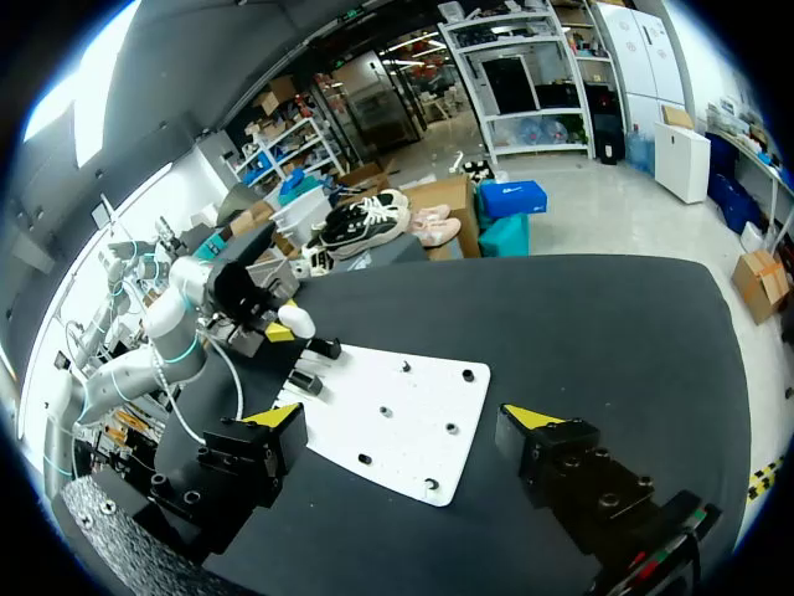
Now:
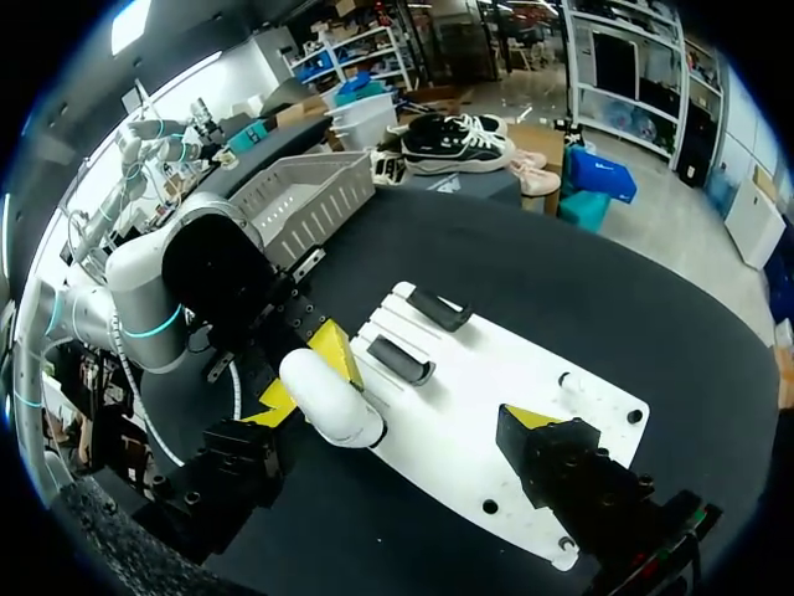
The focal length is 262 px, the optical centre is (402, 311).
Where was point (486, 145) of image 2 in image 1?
[383, 219]
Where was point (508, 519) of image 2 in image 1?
[380, 469]
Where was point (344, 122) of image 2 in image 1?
[287, 223]
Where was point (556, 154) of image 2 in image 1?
[459, 199]
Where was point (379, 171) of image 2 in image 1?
[314, 265]
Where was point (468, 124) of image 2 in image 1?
[367, 206]
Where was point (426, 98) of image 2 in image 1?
[357, 180]
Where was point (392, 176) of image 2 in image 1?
[325, 266]
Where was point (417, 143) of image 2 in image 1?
[333, 234]
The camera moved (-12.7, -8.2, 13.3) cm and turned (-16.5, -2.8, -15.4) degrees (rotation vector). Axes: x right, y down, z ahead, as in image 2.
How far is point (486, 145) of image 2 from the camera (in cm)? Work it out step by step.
Match in image 1: (383, 219)
Lens distortion: too large to triangulate
Estimated depth ~ 52.9 cm
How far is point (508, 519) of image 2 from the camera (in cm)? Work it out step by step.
Match in image 1: (380, 469)
Lens distortion: too large to triangulate
Estimated depth ~ 14.5 cm
